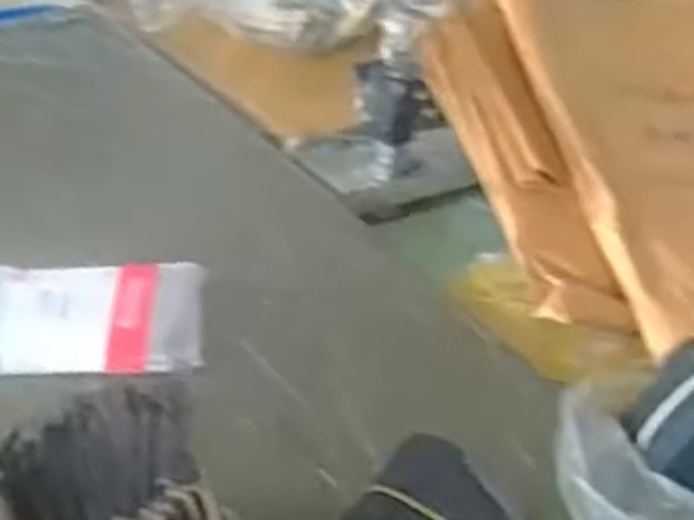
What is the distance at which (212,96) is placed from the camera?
1088mm

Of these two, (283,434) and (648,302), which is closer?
(283,434)

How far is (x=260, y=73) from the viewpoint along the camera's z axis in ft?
4.008

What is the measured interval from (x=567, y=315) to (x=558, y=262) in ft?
0.144

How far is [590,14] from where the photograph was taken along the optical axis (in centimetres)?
102.8

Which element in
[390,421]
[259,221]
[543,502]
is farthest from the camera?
[259,221]

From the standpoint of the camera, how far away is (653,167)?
93.6cm

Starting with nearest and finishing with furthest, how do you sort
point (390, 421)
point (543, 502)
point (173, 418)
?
point (173, 418)
point (543, 502)
point (390, 421)

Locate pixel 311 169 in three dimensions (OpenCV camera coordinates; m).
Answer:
(-0.032, -0.081, 0.993)

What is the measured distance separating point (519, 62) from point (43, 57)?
1.658 feet

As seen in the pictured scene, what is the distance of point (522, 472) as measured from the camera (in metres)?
0.677

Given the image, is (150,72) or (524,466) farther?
(150,72)

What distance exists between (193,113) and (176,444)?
0.562 meters

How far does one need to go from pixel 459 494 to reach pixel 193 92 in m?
0.589

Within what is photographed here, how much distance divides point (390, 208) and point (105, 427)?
50.3cm

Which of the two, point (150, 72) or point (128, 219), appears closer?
point (128, 219)

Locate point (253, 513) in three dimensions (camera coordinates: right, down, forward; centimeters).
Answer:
(-5.6, 14.9, 66.4)

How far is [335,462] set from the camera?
2.305ft

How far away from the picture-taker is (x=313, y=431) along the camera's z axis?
72.3 centimetres

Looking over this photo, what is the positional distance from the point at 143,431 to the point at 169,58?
0.712m

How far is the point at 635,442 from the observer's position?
2.388 feet

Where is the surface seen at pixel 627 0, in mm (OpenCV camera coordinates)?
(261, -242, 1059)

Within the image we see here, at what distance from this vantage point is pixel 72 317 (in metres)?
0.781
